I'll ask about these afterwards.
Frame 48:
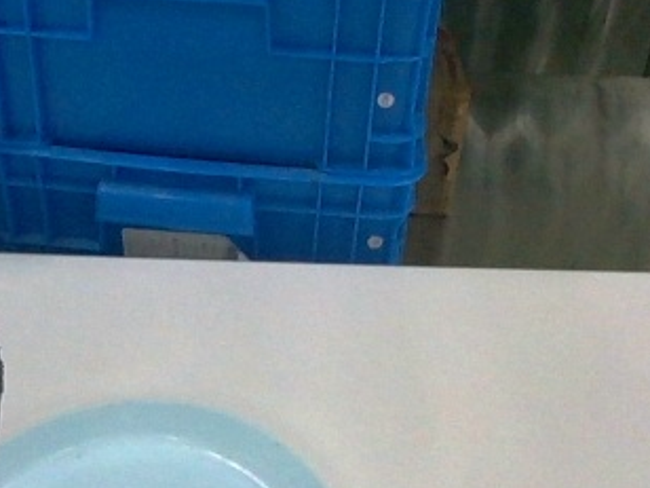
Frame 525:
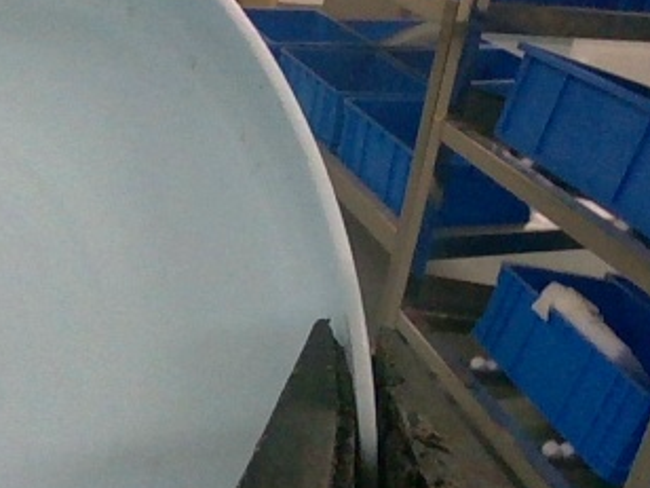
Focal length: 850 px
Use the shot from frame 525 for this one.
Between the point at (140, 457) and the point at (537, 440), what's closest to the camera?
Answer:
the point at (140, 457)
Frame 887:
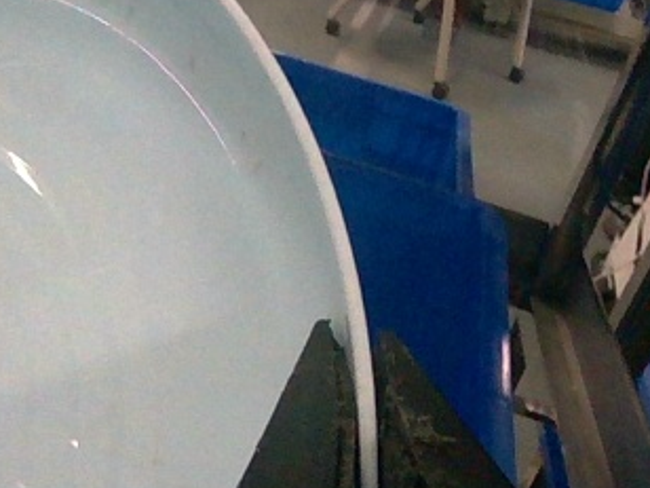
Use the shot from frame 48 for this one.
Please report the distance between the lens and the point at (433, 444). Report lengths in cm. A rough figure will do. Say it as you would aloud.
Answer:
forty-four centimetres
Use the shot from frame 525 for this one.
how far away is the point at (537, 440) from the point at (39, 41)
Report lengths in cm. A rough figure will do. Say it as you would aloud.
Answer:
one hundred fifty-six centimetres
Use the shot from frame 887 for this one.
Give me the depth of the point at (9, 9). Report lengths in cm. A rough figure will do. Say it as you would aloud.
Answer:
thirteen centimetres
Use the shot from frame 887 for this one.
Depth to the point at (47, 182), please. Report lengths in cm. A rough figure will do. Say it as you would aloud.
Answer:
thirteen centimetres
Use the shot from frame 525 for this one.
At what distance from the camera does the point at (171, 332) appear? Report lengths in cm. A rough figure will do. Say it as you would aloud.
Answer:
twelve centimetres
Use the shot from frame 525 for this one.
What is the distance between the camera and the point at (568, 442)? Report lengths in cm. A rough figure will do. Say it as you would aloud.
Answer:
one hundred fifty-three centimetres
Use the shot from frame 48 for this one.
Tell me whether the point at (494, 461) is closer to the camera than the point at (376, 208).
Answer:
yes
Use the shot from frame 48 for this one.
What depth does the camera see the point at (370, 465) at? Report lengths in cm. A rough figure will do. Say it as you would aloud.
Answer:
forty-two centimetres
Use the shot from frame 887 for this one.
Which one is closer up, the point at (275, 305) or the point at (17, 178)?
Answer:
the point at (275, 305)
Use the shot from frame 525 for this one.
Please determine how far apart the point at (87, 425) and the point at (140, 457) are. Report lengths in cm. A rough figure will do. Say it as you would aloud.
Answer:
one centimetre
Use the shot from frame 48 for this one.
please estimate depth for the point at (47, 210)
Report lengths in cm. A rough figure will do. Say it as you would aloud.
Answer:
fifty-seven centimetres
